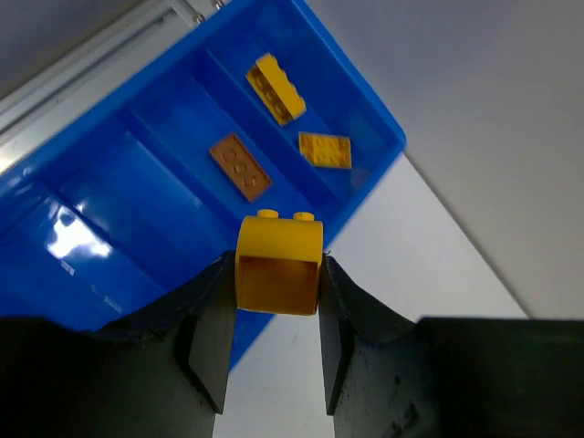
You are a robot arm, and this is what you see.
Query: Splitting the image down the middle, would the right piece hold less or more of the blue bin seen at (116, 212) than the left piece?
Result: Less
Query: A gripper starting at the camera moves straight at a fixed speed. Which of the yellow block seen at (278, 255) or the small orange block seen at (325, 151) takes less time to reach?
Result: The yellow block
